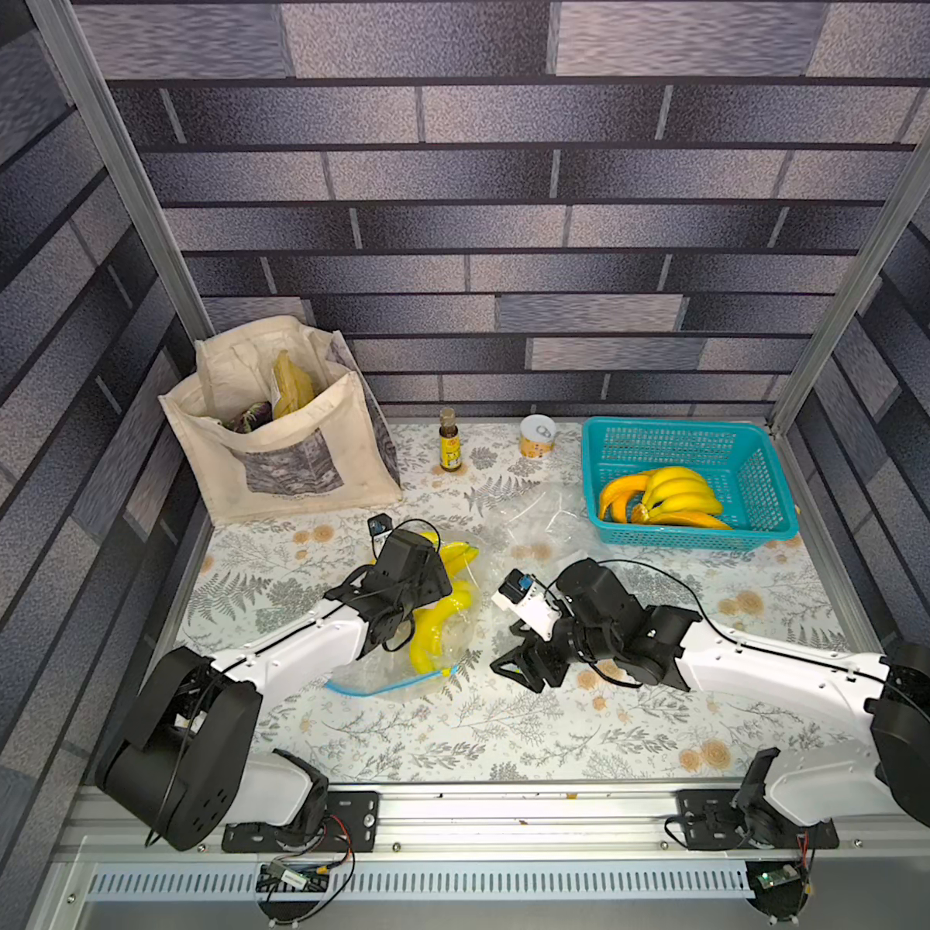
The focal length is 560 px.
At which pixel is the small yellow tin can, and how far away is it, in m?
(536, 435), 1.142 m
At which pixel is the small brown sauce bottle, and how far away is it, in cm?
(451, 446), 109.2 cm
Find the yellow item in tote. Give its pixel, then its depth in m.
(295, 387), 0.959 m
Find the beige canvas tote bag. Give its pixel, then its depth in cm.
(335, 449), 93.8 cm
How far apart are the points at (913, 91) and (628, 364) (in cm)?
57.6
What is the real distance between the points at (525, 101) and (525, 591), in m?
0.690
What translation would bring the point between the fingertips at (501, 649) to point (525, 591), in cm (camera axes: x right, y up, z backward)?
2.8, 10.1, 8.7
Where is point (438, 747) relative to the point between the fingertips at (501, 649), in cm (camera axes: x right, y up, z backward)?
-9.1, -14.8, -1.9
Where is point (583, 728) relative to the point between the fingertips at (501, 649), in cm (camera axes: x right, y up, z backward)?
12.4, -12.8, -3.6
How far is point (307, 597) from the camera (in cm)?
96.9
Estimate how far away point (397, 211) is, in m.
0.924
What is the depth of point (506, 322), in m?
1.090
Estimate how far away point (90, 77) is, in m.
0.750
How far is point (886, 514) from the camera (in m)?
0.946
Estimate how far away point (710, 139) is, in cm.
84.3
